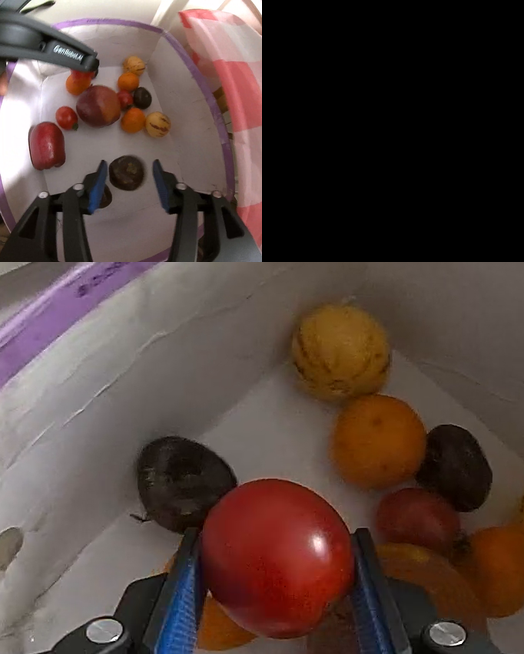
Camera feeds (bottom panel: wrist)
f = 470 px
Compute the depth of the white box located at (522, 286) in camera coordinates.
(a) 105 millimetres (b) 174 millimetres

b

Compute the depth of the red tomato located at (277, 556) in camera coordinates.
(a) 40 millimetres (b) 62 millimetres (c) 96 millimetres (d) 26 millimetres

c

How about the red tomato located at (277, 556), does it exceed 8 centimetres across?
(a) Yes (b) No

b

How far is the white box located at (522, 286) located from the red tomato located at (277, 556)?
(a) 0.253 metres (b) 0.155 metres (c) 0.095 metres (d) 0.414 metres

b

